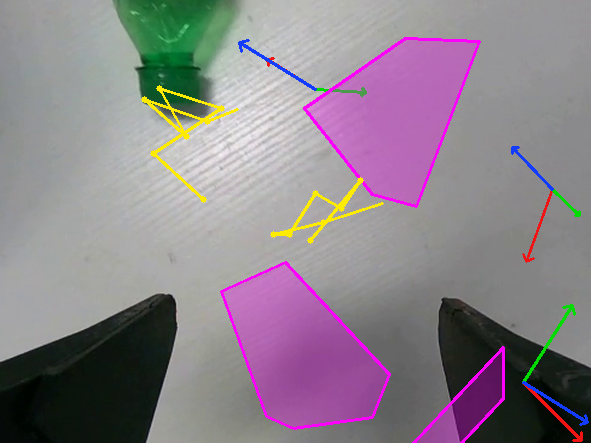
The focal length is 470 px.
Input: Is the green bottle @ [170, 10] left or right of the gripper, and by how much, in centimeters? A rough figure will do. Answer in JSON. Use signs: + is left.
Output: {"left_cm": 7}
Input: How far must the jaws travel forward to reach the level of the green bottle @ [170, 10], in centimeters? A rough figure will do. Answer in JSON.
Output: {"estimate_cm": 15}
